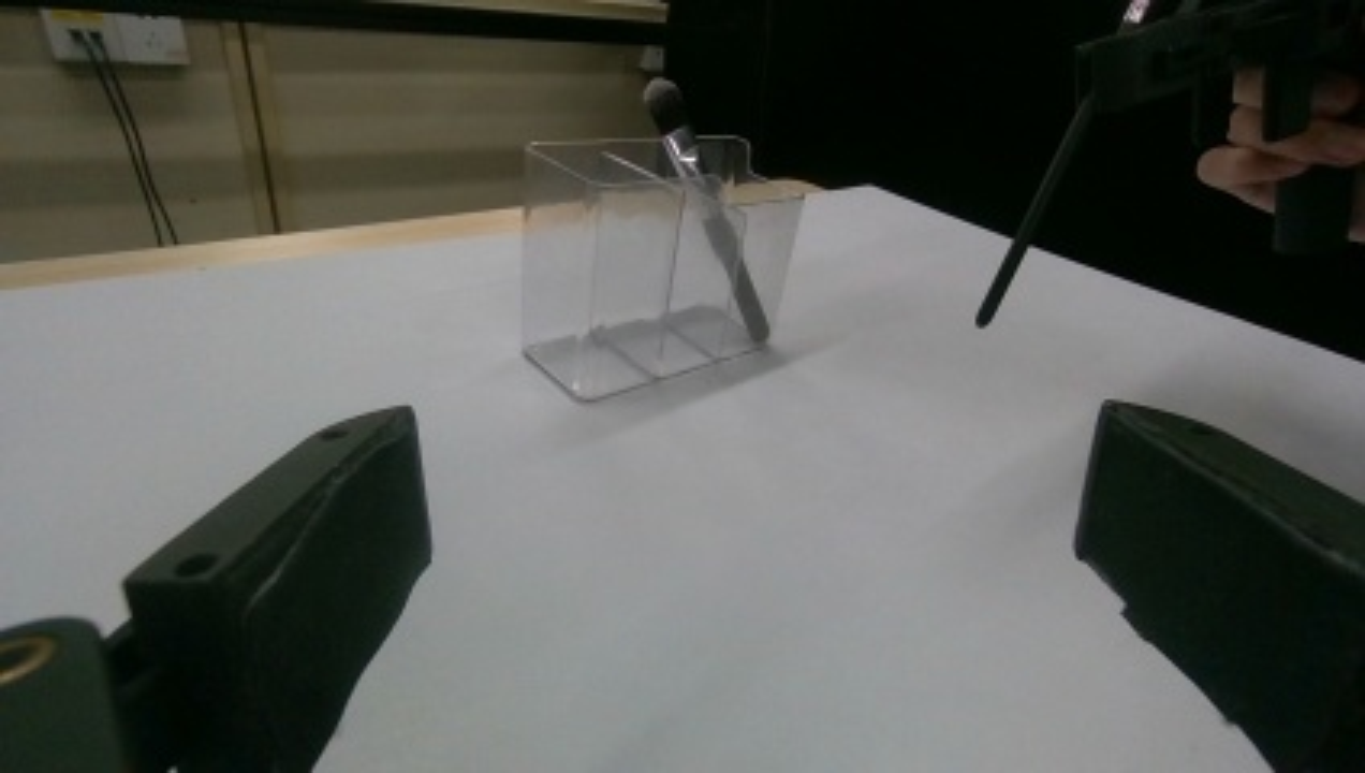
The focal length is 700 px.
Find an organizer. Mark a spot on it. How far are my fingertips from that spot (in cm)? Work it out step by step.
Where the fingertips would meet: pixel (743, 433), depth: about 11.4 cm
Organizer: pixel (655, 249), depth: about 29.3 cm
Forward = object depth - fingertip depth = 29.3 - 11.4 = 17.9 cm
Right of the fingertips: about -2.2 cm
Down from the fingertips: about -6.5 cm
Straight-line distance = sqrt(forward^2 + right^2 + down^2) = sqrt(17.9^2 + (-2.2)^2 + (-6.5)^2) = 19.2 cm
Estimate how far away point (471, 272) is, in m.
0.42
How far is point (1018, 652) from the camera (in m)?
0.23
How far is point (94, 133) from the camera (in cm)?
111.7
